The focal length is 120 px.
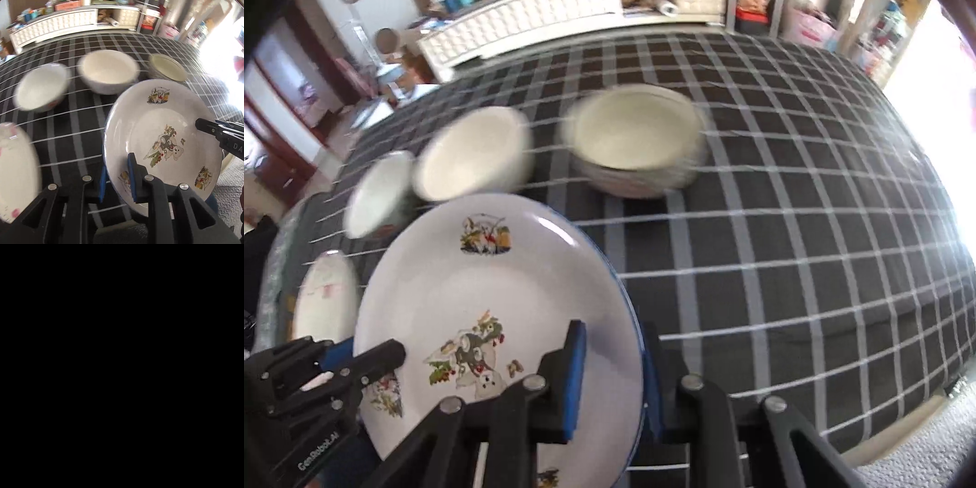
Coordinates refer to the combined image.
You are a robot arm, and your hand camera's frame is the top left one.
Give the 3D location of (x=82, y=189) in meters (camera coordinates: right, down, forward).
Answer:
(-0.025, 0.044, 0.062)

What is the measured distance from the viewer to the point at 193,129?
0.157 m

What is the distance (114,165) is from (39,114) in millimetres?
191

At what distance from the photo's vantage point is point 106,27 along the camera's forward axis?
3.597 ft

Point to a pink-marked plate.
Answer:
[6, 168]

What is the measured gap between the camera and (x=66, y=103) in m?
0.211

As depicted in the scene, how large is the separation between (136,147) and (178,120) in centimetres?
8.0

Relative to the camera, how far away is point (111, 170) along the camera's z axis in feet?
0.330

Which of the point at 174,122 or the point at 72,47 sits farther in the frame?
the point at 72,47

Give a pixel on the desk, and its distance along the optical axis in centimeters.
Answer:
[78, 116], 20.4 centimeters

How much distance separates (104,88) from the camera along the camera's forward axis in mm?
194

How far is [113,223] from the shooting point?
13.6cm

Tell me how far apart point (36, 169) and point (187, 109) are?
0.253 metres

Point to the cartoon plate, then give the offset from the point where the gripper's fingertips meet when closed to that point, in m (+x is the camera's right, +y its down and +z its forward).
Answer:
(164, 131), offset (0.062, -0.026, 0.016)

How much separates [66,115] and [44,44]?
1.193ft

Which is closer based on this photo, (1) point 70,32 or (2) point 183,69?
(2) point 183,69

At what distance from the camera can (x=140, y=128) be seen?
137mm

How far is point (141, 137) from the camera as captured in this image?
0.134m

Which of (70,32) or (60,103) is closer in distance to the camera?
(60,103)

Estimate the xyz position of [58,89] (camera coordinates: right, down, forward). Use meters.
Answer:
(-0.126, -0.067, 0.200)
